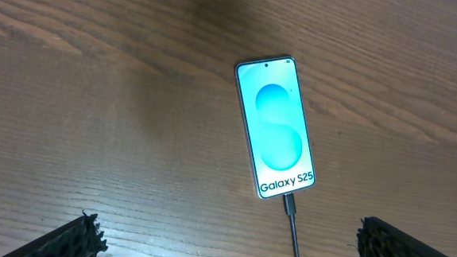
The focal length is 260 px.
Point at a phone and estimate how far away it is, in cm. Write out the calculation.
Location: (267, 75)
Edge pixels: (263, 59), (287, 192)
Span in the image = sqrt((287 - 263)^2 + (192 - 59)^2) = 135 px
Actual span: about 14.5 cm
Distance = focal length * actual span / span in the image = 260 * 14.5 / 135 = 27.9 cm
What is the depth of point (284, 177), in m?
0.281
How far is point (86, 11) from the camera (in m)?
0.237
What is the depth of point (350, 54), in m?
0.309
